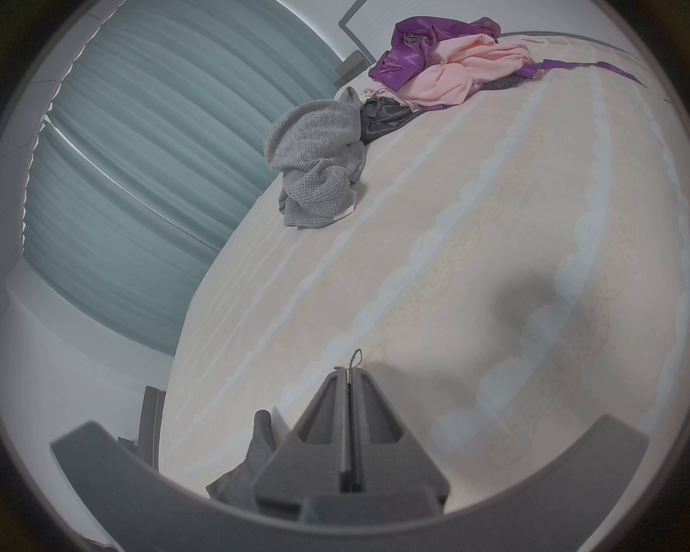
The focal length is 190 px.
Q: Please report the distance between the lens and the spot at 450,253.
(1) 0.10 metres
(2) 0.21 metres
(3) 0.05 metres
(4) 0.44 metres
A: (1) 0.10 metres
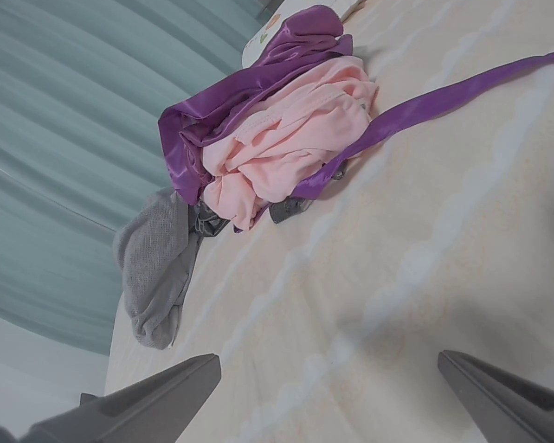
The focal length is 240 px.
Q: Please report the distance between the lens and the spot at 277,330.
(1) 0.26 metres
(2) 0.16 metres
A: (2) 0.16 metres
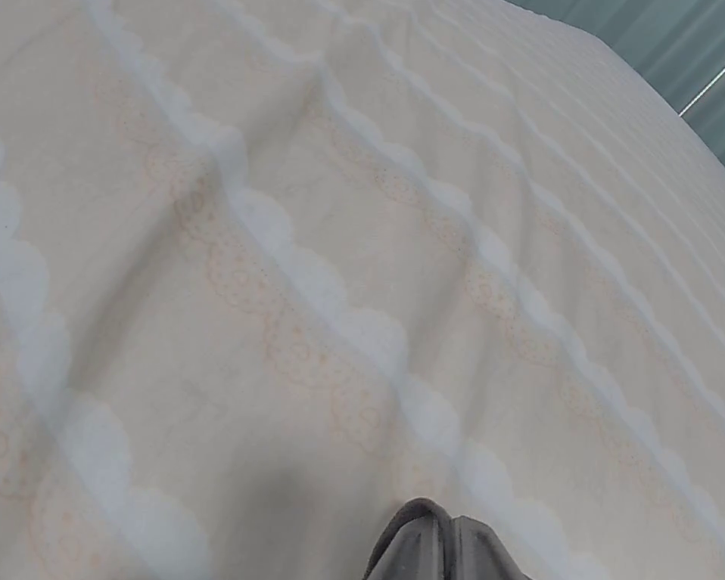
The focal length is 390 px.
Q: Please report the distance between the lens and the spot at 585,19.
(1) 1.11 metres
(2) 0.73 metres
A: (1) 1.11 metres
